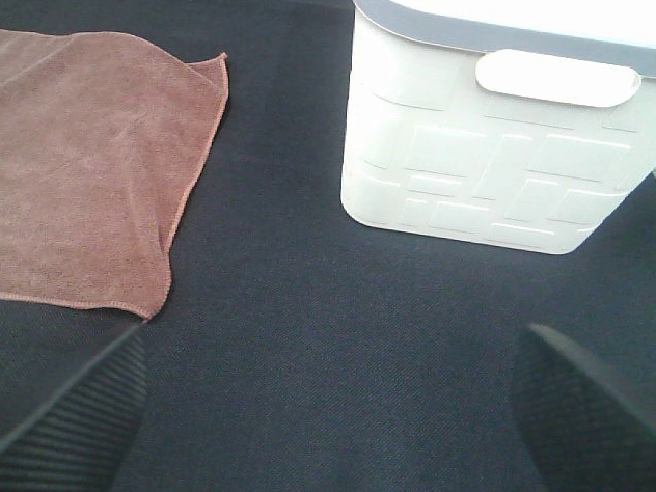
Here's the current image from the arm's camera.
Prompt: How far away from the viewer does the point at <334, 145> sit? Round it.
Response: 51 centimeters

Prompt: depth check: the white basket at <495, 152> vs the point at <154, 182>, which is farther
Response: the point at <154, 182>

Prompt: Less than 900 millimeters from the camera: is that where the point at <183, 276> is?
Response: yes

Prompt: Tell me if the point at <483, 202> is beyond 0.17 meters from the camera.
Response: yes

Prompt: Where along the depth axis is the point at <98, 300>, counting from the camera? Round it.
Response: 39 centimeters

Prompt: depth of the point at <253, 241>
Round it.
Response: 43 centimeters

